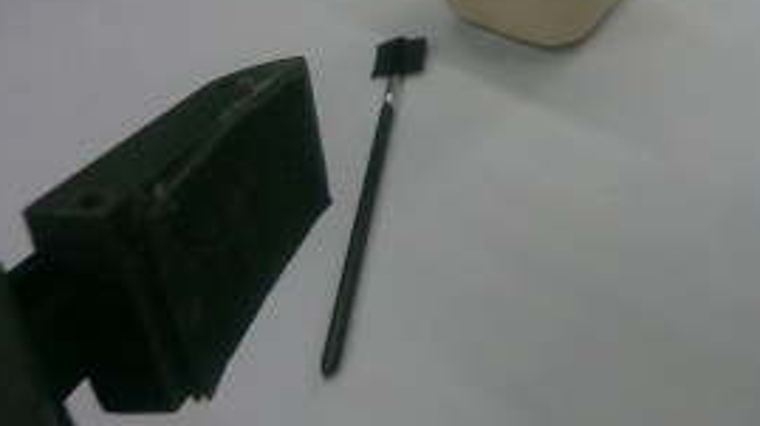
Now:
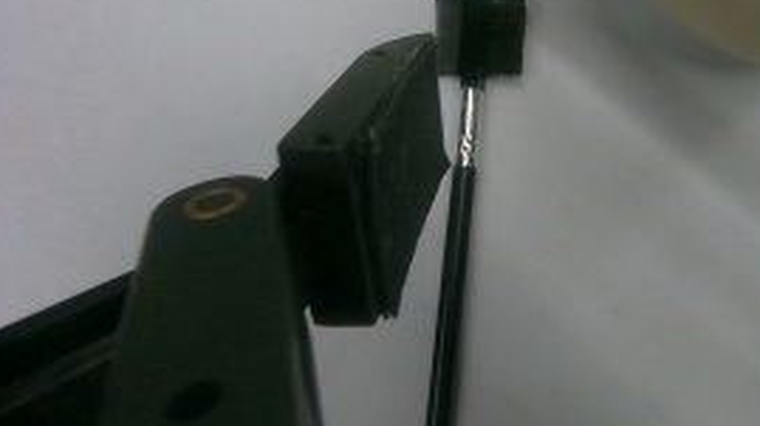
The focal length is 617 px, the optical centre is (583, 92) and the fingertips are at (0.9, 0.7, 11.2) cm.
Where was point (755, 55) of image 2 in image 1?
[561, 40]
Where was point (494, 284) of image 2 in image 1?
[403, 185]
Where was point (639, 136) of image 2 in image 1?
[496, 91]
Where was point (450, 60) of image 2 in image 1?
[379, 71]
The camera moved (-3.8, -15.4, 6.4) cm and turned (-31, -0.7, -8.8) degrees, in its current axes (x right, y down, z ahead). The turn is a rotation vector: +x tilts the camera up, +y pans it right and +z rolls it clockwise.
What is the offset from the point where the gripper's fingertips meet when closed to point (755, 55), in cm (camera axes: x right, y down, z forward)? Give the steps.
Same point in image 1: (561, 40)
Lens distortion: small
Without the rotation = (561, 40) rotated by (31, 0.7, 8.8) degrees = (605, -355)
Disparity in y = -355 - 55 = -410 px
Pixels from centre = -355 - 92 = -447 px
Depth = (focal length * move down - pixels from centre * move ahead) / disparity = (617 * (-15.4) - (-447) * 6.4) / (-410) = (-9501.8 - (-2860.8)) / (-410) = -6641 / (-410) = 16.2 cm
Right of the camera = (x - centre x) * depth / focal length = (755 - 583) * 16.2 / 617 = 4.5 cm
Down from the camera = (y - centre y) * depth / focal length = (55 - 92) * 16.2 / 617 = -1.0 cm
From the fingertips = (right, down, depth) - fingertips = (4.5, -1.0, 16.2) - (0.9, 0.7, 11.2) = (3.6, -1.7, 5.0) cm
Is that point where the fingertips would close? no
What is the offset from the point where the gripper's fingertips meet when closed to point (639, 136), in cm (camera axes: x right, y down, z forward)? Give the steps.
Same point in image 1: (496, 91)
Lens distortion: small
Without the rotation = (496, 91) rotated by (31, 0.7, 8.8) degrees = (520, -295)
Disparity in y = -295 - 136 = -431 px
Pixels from centre = -295 - 92 = -387 px
Depth = (focal length * move down - pixels from centre * move ahead) / disparity = (617 * (-15.4) - (-387) * 6.4) / (-431) = (-9501.8 - (-2476.8)) / (-431) = -7025 / (-431) = 16.3 cm
Right of the camera = (x - centre x) * depth / focal length = (639 - 583) * 16.3 / 617 = 1.5 cm
Down from the camera = (y - centre y) * depth / focal length = (136 - 92) * 16.3 / 617 = 1.2 cm
From the fingertips = (right, down, depth) - fingertips = (1.5, 1.2, 16.3) - (0.9, 0.7, 11.2) = (0.6, 0.5, 5.1) cm
Is that point where the fingertips would close? no
